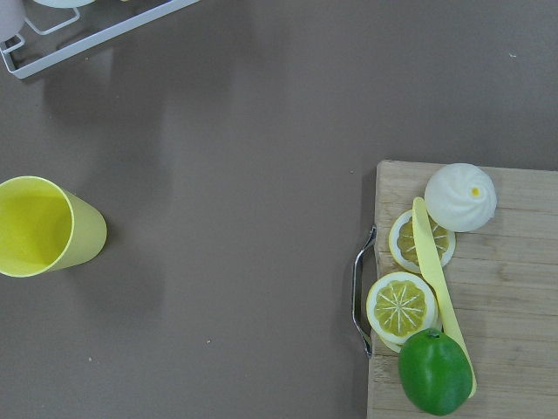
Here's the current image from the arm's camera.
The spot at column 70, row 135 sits 39.5 cm from the camera.
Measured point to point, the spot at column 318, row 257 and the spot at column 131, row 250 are 17.5 cm apart.
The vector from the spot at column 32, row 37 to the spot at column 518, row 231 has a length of 50.7 cm.
